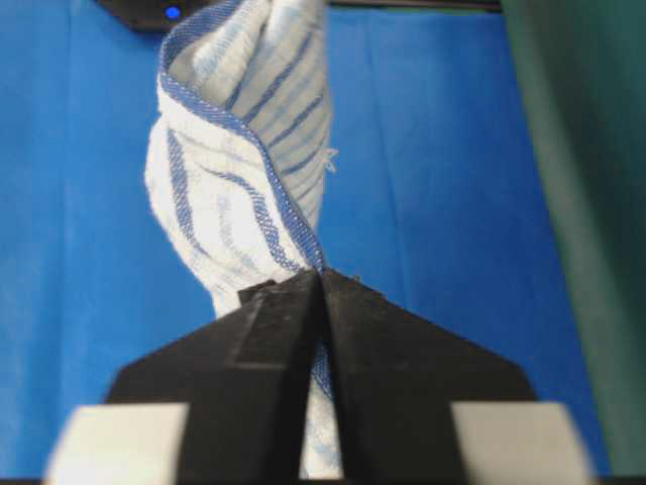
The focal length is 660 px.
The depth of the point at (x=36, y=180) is 52 centimeters.
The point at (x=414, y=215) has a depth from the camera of 57 centimeters.
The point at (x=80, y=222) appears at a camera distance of 52 centimeters.
